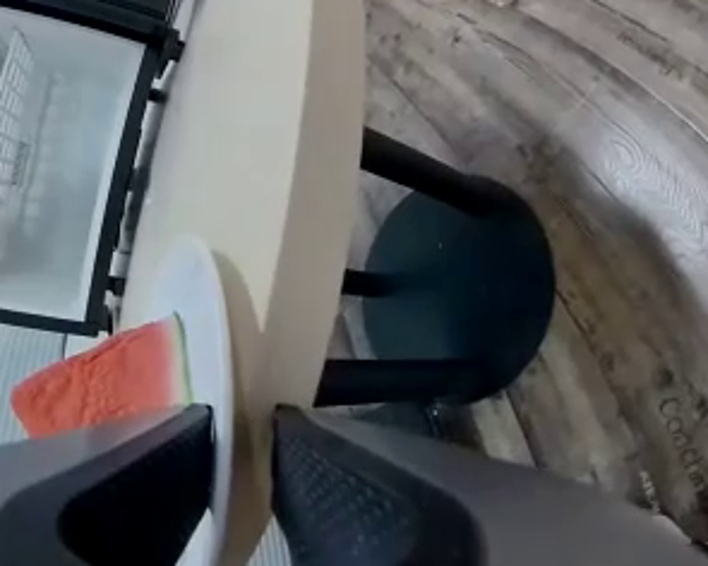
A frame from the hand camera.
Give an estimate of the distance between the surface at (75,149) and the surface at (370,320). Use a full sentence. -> Taking depth into account, the surface at (75,149) and the surface at (370,320) are 89.6 centimeters apart.
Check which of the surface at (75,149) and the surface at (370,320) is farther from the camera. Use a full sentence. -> Seen from the camera, of the surface at (75,149) and the surface at (370,320) the further one is the surface at (370,320).
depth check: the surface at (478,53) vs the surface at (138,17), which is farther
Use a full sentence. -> Seen from the camera, of the surface at (478,53) and the surface at (138,17) the further one is the surface at (478,53).
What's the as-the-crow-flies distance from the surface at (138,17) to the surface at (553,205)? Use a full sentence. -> As the crow flies, the surface at (138,17) to the surface at (553,205) is 83.4 centimeters.
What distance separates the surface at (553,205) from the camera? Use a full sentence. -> The camera is separated from the surface at (553,205) by 76.9 centimeters.
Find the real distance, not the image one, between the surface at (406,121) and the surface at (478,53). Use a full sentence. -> distance from the surface at (406,121) to the surface at (478,53) is roughly 29.7 centimeters
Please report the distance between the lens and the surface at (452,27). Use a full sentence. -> Relative to the camera, the surface at (452,27) sits at a depth of 97.2 centimeters.
